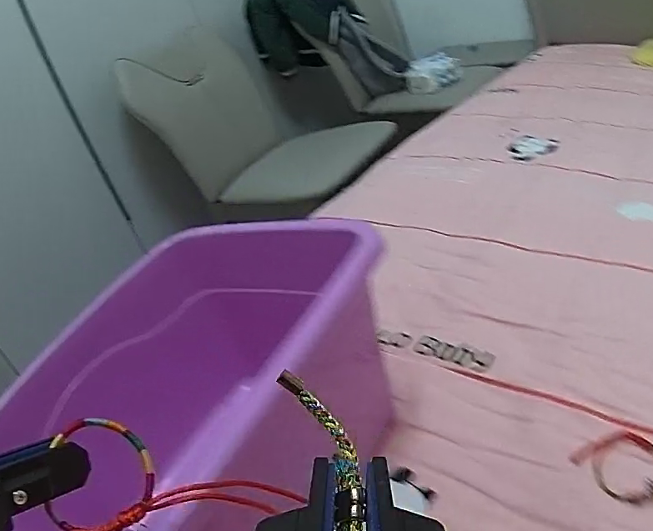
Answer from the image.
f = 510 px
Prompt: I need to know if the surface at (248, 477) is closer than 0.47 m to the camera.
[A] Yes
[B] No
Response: [A]

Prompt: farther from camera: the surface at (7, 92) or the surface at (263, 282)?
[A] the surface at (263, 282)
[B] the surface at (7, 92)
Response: [B]

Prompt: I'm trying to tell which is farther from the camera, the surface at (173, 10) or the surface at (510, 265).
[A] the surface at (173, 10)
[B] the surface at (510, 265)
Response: [A]

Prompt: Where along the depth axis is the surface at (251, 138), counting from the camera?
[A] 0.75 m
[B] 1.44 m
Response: [B]

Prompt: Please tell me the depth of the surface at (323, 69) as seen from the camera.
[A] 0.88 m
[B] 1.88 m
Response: [B]

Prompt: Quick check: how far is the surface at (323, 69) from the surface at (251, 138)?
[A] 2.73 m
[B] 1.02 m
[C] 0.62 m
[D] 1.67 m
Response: [C]

